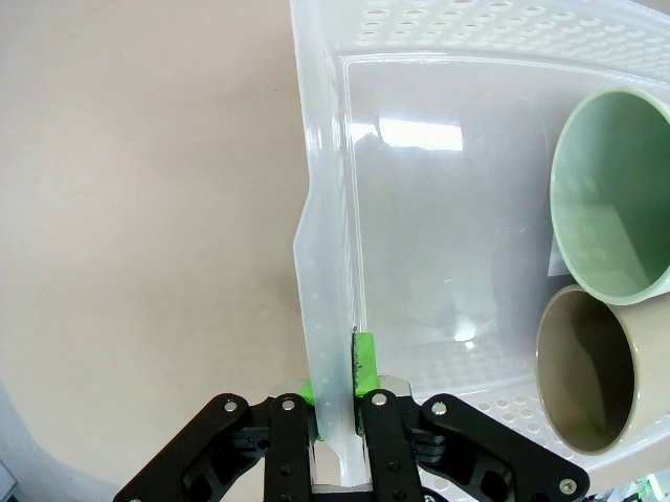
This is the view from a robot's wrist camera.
### Depth check: which is nearer the camera, the point at 431,153 or the point at 148,261?
the point at 431,153

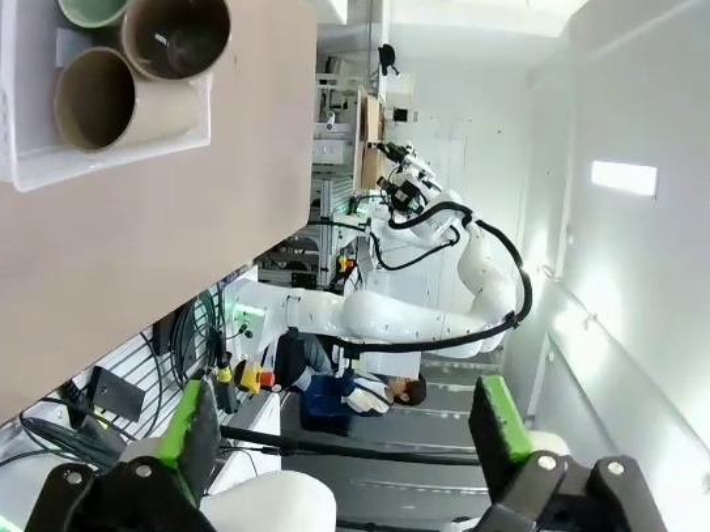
### Depth check: which is nearer the camera, the point at 513,165 or the point at 696,528?
the point at 696,528

